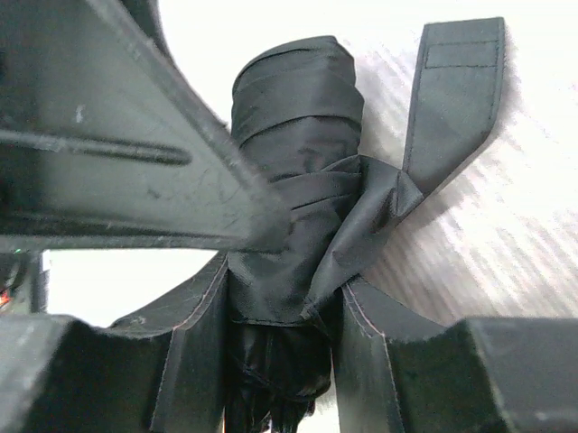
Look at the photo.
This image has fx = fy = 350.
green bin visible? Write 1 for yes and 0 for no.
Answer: 0
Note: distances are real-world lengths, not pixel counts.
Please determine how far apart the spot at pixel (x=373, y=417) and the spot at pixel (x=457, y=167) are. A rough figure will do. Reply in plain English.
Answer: About 0.10 meters apart.
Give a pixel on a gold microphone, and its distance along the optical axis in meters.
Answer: This photo doesn't show any gold microphone.
